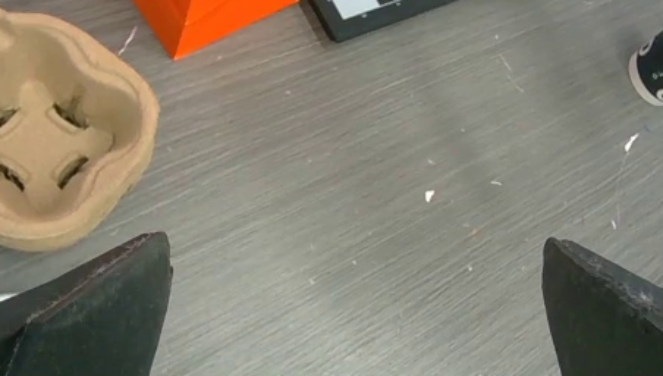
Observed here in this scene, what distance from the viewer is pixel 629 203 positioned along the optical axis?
1.831 ft

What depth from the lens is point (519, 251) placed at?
19.71 inches

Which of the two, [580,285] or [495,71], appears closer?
[580,285]

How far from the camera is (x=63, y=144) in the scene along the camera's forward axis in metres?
0.356

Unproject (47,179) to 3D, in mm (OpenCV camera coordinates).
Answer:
(-152, -5, 348)

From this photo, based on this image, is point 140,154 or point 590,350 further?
point 140,154

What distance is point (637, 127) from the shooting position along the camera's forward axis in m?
0.587

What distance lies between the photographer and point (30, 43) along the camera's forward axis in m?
0.335

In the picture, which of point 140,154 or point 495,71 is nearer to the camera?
point 140,154

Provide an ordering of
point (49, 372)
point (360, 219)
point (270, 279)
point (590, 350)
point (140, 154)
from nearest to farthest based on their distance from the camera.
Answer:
1. point (49, 372)
2. point (590, 350)
3. point (140, 154)
4. point (270, 279)
5. point (360, 219)

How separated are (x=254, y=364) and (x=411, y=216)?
15.6 centimetres

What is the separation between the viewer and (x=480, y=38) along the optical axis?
544 mm

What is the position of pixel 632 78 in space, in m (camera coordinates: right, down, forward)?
(0.296, -0.107, 0.602)

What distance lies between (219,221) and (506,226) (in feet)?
0.752

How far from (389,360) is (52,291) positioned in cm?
35.5

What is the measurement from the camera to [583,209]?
0.536 m

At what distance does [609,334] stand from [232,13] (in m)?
0.370

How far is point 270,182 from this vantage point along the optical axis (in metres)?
0.439

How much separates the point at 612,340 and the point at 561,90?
0.499 meters

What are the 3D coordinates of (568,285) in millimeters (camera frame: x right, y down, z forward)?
(49, 20, 128)

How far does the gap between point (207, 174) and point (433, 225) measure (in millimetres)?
172

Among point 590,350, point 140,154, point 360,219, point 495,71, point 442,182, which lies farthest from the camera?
point 495,71

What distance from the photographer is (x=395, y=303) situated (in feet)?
1.474
